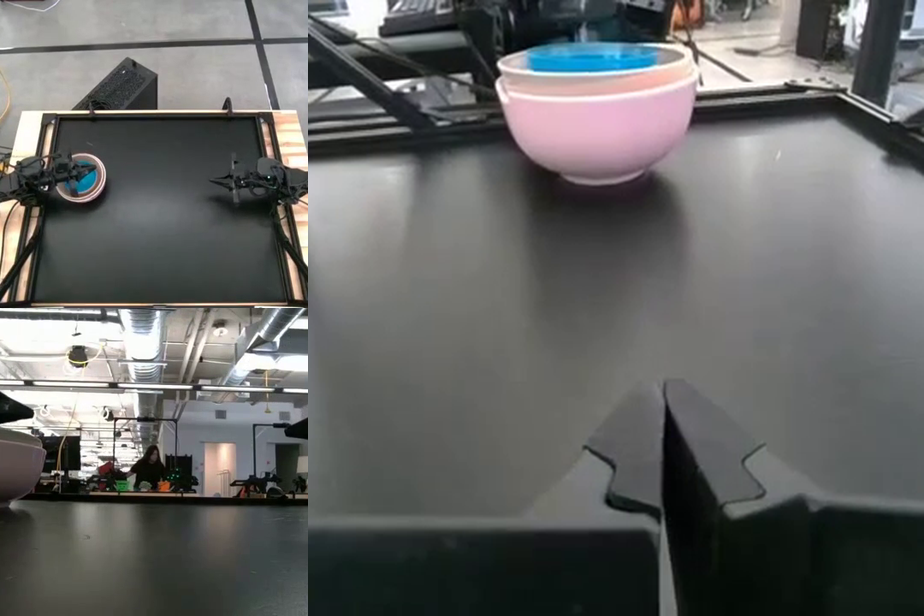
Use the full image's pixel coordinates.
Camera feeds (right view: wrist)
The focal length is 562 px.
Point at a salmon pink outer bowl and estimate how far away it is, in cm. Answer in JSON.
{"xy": [598, 126], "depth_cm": 44.5}
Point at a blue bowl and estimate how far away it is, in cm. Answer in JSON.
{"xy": [593, 59], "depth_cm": 52.1}
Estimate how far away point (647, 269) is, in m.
0.38
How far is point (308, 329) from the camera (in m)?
0.34
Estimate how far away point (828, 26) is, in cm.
262.6
